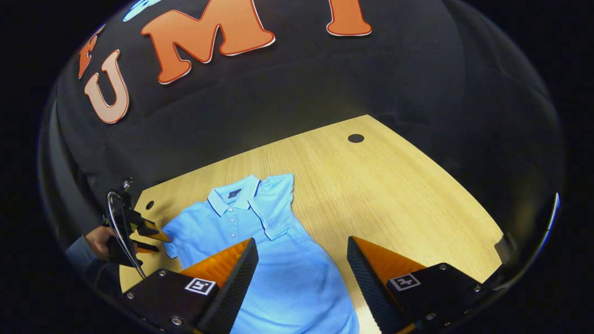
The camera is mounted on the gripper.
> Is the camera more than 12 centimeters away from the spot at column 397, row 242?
Yes.
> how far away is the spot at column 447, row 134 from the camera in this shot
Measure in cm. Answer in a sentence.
The camera sees the spot at column 447, row 134 at a depth of 54.5 centimeters.
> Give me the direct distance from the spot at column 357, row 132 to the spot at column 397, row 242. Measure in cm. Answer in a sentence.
Measured in 3D, the distance from the spot at column 357, row 132 to the spot at column 397, row 242 is 42.8 centimeters.
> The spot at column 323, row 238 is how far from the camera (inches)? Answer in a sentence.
From where the picture was taken, the spot at column 323, row 238 is about 12.3 inches away.
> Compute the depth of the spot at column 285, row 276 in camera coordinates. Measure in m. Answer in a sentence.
The camera is separated from the spot at column 285, row 276 by 0.260 meters.
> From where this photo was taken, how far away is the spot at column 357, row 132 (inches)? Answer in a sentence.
The spot at column 357, row 132 has a depth from the camera of 22.7 inches.
